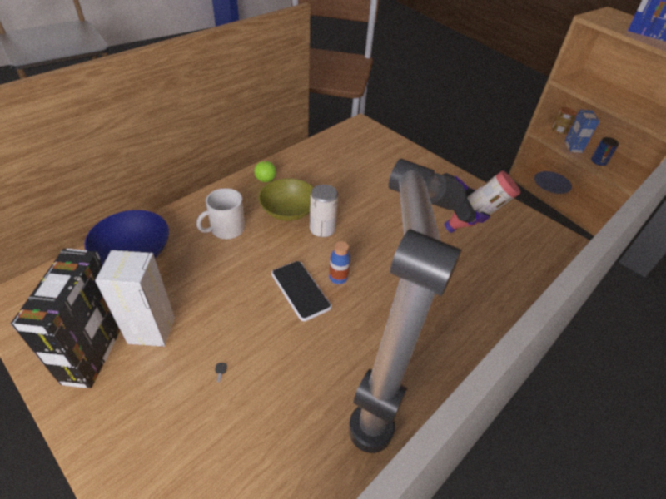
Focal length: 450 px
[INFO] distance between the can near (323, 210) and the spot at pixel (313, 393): 42.6 centimetres.
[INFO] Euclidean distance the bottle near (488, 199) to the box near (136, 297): 73.1 centimetres.
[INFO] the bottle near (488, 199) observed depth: 98.2 centimetres.
